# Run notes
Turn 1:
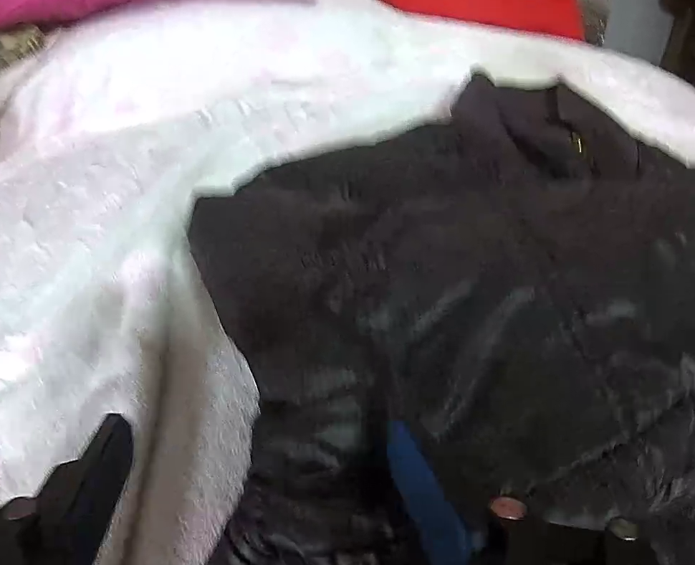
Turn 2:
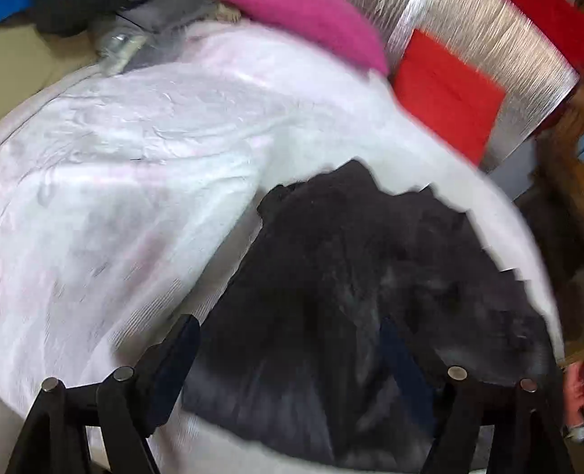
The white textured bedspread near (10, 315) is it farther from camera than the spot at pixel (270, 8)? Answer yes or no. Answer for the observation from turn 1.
No.

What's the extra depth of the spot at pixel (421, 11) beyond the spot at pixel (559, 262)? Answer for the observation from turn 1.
411mm.

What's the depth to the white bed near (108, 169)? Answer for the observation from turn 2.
222mm.

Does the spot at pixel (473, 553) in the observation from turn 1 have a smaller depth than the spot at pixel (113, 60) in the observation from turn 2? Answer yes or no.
Yes.

